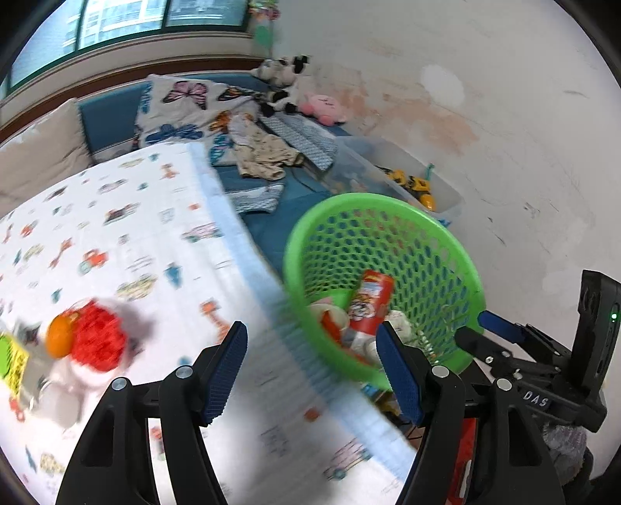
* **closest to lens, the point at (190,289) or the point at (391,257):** the point at (190,289)
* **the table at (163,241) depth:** 24.5 cm
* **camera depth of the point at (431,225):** 33.0 cm
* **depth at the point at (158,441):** 12.3 cm
